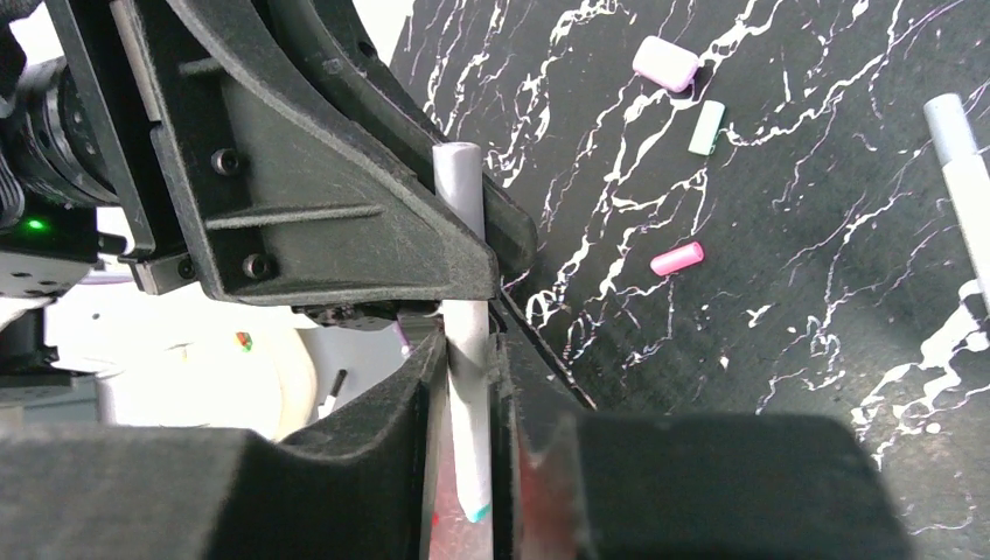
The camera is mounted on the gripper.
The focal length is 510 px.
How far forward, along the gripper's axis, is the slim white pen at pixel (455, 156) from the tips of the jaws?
20 millimeters.
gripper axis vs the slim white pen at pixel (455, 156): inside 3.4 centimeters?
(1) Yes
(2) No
(2)
